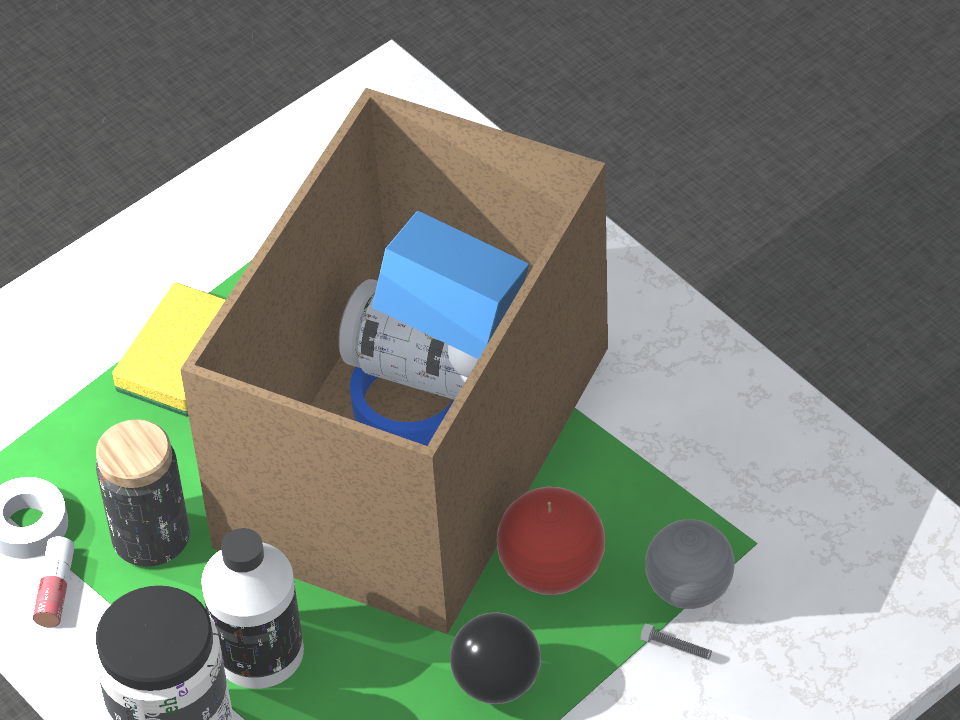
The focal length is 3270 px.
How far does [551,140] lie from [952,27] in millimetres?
483

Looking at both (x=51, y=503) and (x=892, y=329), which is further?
(x=892, y=329)

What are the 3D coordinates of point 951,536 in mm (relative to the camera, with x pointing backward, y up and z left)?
(-2488, -134, -359)

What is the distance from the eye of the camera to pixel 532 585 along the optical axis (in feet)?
7.981

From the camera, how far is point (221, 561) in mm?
2355

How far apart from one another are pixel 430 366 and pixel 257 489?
179 mm

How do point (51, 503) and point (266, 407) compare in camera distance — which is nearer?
point (266, 407)

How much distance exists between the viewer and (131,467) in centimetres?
241.3

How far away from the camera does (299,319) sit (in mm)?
2506

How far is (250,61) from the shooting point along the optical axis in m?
3.721

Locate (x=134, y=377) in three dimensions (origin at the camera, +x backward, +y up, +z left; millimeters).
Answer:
(-2585, -14, 273)

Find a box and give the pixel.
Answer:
[447, 283]

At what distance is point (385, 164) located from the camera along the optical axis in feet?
8.369

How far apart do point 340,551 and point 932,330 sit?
1.175 metres

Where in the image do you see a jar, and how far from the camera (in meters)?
(161, 658), 2.275 meters

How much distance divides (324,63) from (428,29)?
0.419 feet

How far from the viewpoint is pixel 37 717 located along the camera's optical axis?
3177 mm

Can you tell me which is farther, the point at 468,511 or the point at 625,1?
the point at 625,1

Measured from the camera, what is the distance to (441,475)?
231.0 centimetres
